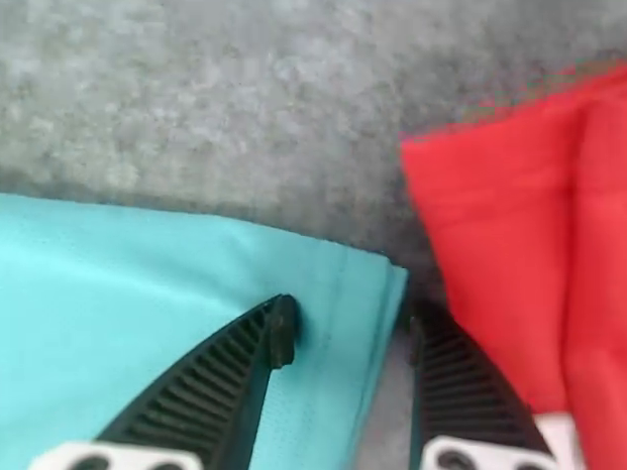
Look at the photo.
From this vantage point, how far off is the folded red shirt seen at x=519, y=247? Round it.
approx. 10 cm
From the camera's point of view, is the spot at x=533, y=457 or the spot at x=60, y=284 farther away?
the spot at x=60, y=284
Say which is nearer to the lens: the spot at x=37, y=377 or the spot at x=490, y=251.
the spot at x=490, y=251
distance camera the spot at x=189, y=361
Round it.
approx. 10 cm
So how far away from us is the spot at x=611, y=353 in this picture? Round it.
approx. 10 cm
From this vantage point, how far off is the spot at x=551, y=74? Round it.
approx. 11 cm
